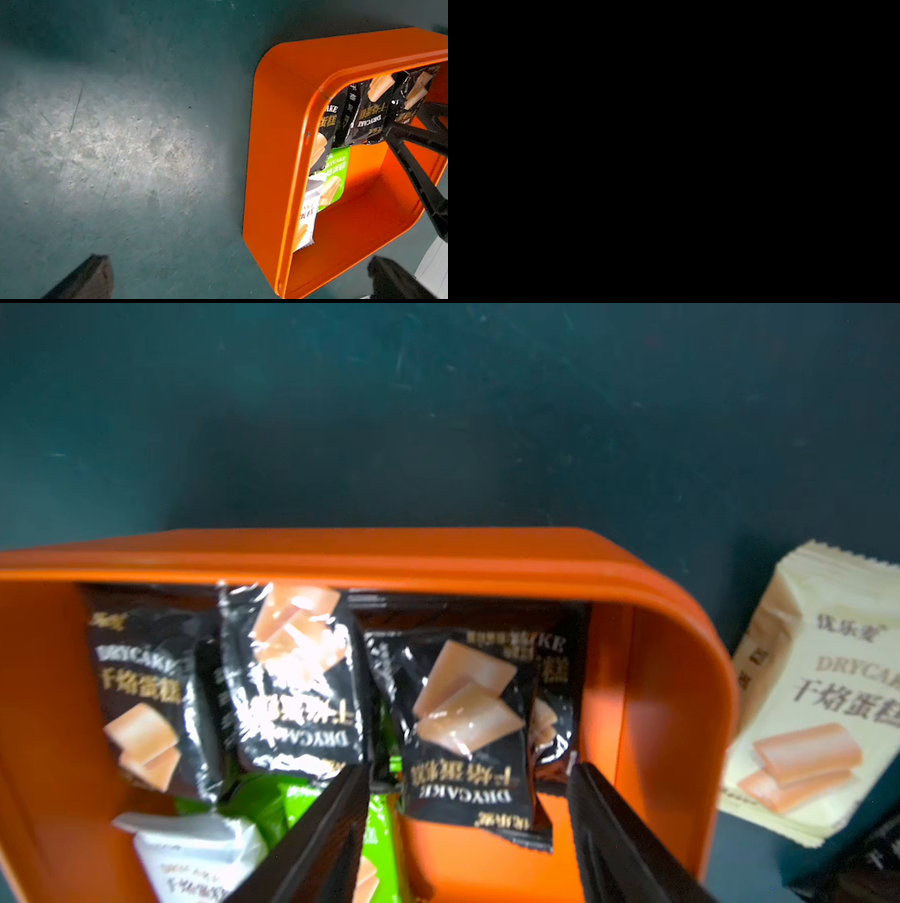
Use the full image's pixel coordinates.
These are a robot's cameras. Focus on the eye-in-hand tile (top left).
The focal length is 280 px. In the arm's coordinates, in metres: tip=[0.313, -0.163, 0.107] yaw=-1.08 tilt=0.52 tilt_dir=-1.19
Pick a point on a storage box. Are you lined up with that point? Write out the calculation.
Storage box: pixel (277, 143)
Spot straight below the gripper: (163, 135)
Error right in the picture ≈ 0.058 m
Error up in the picture ≈ -0.005 m
Picture right, in the arm's axes = (cos(yaw), sin(yaw)) = (cos(-1.08), sin(-1.08)) = (0.471, -0.882)
Picture up, in the arm's axes = (-sin(yaw), cos(yaw)) = (0.882, 0.471)
Move = error right × picture right + error up × picture up = 0.058 × (0.471, -0.882) + (-0.005) × (0.882, 0.471) = (0.023, -0.054) m
New position = tip + move = (0.313, -0.163) + (0.023, -0.054) = (0.336, -0.217) m
Distance to move = √(0.023² + (-0.054)²) = 0.059 m
Lined up (within 0.02 m)? 0.059 ≥ 0.02, so no
